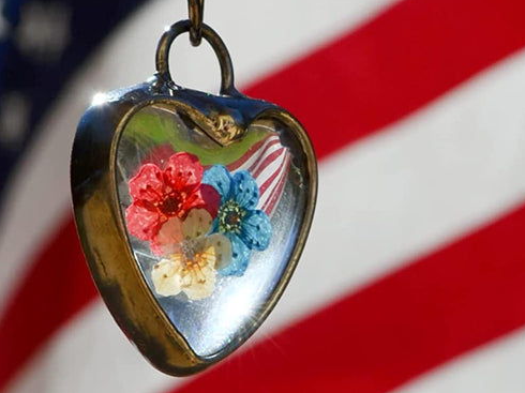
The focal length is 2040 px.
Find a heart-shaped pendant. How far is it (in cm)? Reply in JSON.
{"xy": [190, 210], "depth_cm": 19.9}
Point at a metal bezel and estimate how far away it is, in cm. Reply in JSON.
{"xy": [111, 221], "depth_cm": 19.3}
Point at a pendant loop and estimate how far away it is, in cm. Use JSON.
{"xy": [195, 0], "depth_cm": 19.9}
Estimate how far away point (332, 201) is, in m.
0.30
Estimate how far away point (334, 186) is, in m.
0.30
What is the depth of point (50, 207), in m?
0.29
